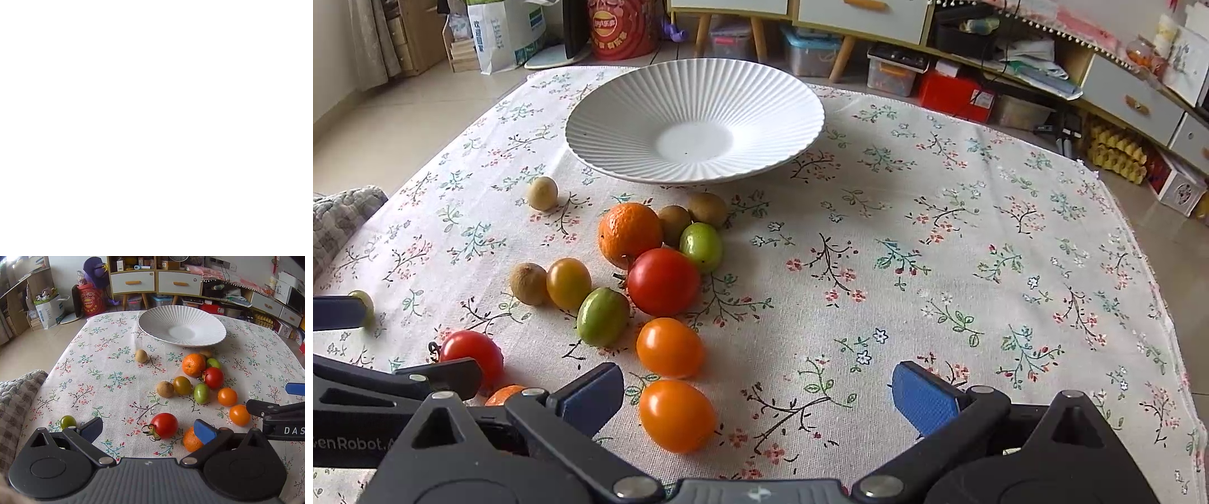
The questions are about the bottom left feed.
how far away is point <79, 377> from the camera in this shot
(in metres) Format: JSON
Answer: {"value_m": 0.258}
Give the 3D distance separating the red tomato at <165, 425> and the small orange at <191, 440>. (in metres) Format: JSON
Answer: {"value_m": 0.037}
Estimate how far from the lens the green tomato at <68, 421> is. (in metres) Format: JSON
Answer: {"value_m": 0.180}
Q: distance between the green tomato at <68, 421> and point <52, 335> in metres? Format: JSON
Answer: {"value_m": 1.322}
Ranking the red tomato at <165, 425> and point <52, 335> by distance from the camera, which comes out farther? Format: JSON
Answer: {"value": "point <52, 335>"}
